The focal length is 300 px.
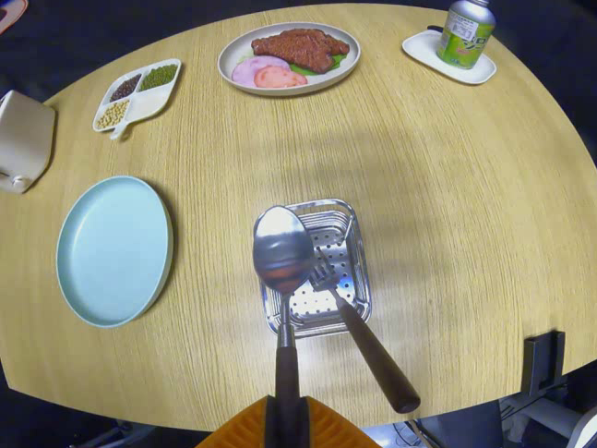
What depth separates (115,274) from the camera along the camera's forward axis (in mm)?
330

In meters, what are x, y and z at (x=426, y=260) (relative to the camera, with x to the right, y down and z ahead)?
(0.129, 0.038, 0.284)

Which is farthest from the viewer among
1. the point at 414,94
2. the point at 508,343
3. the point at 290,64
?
the point at 290,64

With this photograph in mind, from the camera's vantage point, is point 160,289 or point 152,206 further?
point 152,206

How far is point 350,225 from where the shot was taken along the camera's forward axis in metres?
0.294

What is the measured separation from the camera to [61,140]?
43.8 cm

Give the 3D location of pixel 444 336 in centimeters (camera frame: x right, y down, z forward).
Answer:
(15.0, 12.4, 26.1)

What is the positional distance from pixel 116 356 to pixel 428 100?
0.555 m

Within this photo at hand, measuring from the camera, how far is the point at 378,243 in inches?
11.65

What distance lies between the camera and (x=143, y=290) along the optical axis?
315 millimetres

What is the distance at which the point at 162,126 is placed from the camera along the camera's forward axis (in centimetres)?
38.7

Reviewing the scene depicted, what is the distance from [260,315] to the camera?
0.969ft

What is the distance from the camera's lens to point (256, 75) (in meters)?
0.363

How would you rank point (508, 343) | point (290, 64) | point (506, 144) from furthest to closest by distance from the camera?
1. point (290, 64)
2. point (506, 144)
3. point (508, 343)

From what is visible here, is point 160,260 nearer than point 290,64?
Yes

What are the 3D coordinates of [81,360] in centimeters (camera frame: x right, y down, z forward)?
(-32.3, 21.2, 31.6)

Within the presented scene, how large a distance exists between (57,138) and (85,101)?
10.3 cm

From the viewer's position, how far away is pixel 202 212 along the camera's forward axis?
336mm

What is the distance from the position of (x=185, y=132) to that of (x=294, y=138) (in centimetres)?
15.2

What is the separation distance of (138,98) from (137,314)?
37.6cm

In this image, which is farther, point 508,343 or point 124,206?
point 124,206

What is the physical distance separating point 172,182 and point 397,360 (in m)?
0.350

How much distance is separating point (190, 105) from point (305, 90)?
6.59 inches
